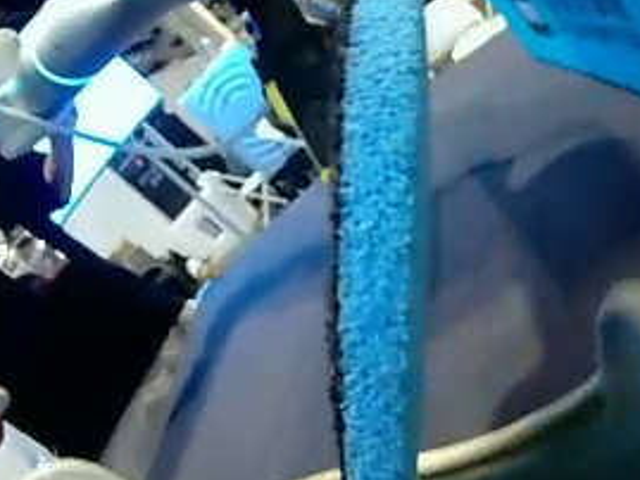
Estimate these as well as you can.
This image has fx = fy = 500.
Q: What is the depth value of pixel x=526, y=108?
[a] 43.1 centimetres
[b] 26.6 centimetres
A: [a]
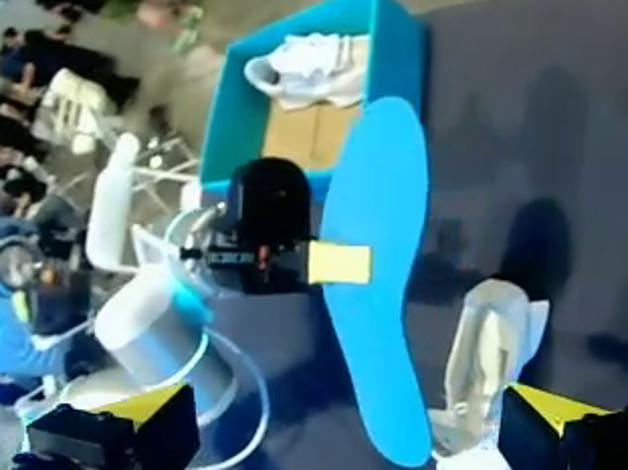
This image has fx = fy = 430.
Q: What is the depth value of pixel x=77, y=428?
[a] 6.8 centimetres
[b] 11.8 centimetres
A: [a]
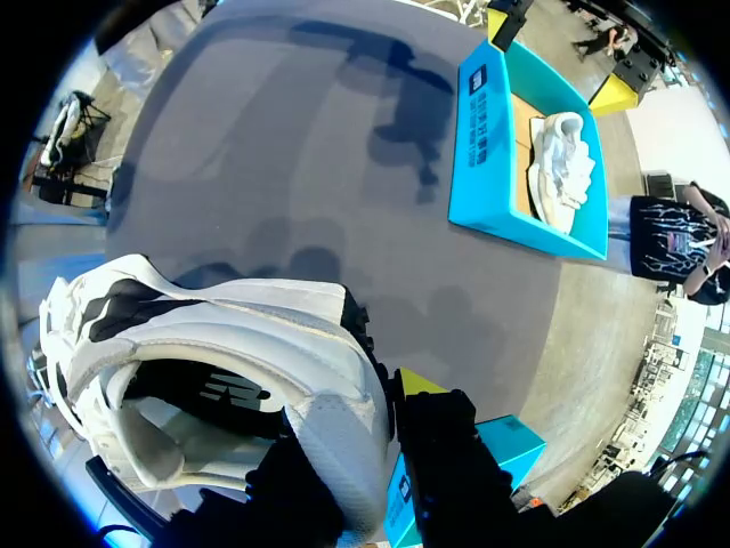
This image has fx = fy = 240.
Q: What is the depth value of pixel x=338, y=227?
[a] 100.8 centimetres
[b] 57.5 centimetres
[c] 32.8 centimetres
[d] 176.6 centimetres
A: [c]
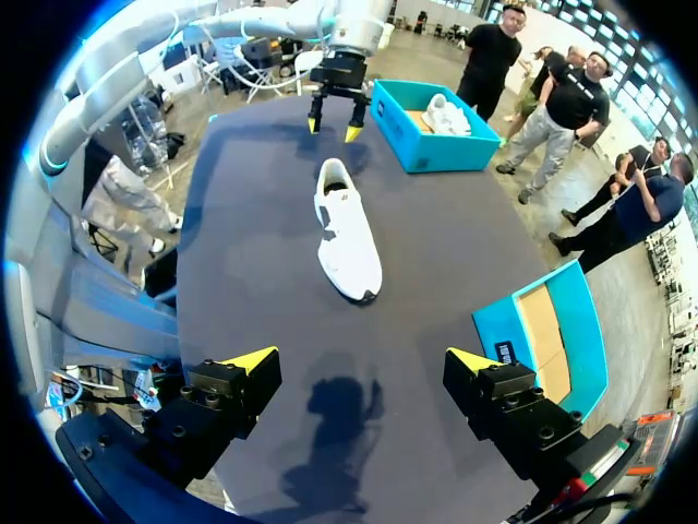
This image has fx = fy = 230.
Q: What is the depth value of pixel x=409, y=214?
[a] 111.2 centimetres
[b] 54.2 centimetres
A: [b]
